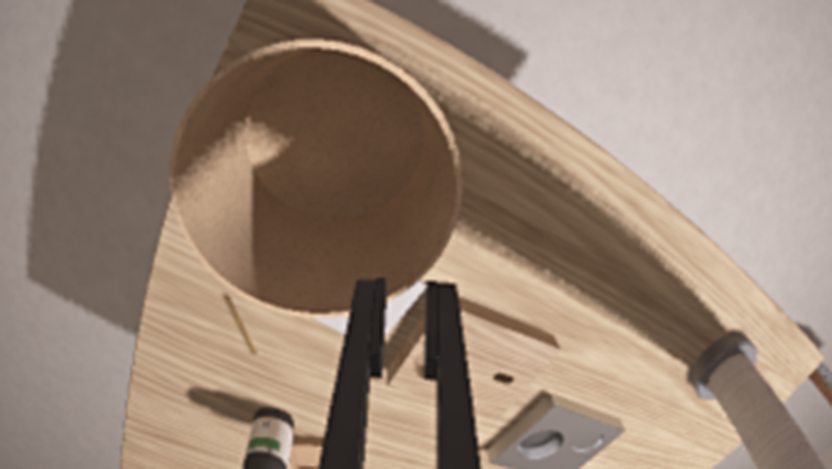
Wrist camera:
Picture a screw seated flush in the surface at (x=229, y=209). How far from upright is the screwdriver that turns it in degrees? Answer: 86 deg.
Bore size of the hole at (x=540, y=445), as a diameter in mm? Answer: 52 mm.
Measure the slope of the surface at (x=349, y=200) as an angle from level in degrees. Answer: 0 deg.
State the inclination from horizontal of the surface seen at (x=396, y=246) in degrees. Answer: 86 deg.
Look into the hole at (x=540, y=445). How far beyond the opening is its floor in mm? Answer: 16 mm.
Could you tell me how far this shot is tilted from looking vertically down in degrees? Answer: 27 deg.
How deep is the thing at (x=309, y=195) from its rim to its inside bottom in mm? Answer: 101 mm.
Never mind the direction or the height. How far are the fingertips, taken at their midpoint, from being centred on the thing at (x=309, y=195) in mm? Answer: 42 mm.
